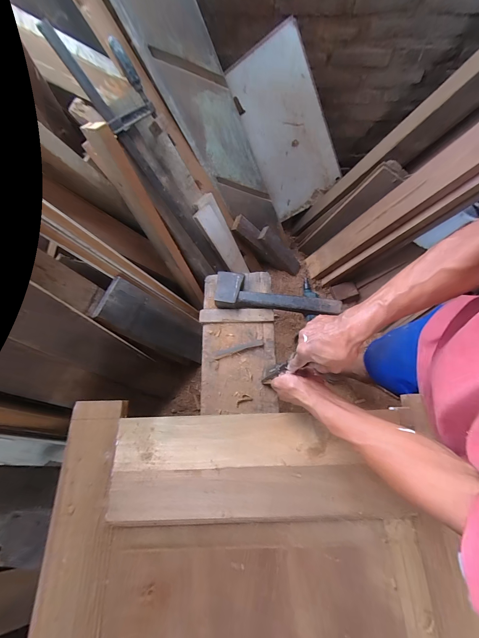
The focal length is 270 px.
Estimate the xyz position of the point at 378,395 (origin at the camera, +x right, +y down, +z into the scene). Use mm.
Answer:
(617, 332, 1179)

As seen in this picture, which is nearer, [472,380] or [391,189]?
[472,380]

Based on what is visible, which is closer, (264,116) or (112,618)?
(112,618)

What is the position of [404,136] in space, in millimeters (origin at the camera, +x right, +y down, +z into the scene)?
(611, -676, 939)

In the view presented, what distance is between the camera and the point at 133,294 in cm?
82.3

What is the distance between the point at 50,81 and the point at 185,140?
0.377m

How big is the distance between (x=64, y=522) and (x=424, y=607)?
25.85 inches

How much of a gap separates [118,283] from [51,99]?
1.795 feet

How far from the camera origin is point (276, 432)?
1.845ft

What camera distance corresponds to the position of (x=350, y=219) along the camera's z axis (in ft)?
4.011

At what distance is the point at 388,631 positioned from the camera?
1.520 ft

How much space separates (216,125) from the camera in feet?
2.748

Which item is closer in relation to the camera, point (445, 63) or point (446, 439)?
point (446, 439)

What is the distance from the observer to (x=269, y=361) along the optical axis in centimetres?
66.8

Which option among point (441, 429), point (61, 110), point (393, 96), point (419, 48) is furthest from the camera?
point (393, 96)

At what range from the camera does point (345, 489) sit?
523mm

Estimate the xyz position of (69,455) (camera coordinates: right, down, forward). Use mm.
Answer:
(-349, 278, 570)

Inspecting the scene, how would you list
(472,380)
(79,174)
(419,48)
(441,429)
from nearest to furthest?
(472,380)
(441,429)
(79,174)
(419,48)

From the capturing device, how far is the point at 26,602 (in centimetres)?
68.9

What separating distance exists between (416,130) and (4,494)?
1.617 meters

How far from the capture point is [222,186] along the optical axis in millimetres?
1012

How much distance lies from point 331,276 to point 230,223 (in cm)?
55.1

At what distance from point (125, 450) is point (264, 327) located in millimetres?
408
